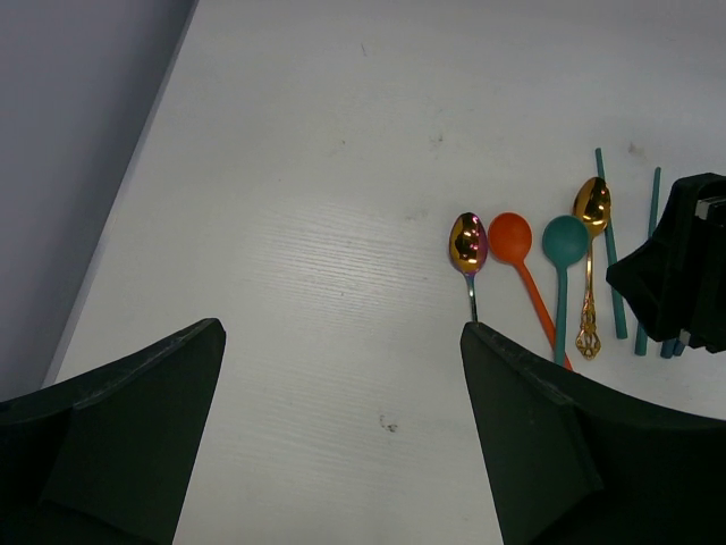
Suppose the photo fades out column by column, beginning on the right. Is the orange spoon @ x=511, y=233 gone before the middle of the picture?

Yes

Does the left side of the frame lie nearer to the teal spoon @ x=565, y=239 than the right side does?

No

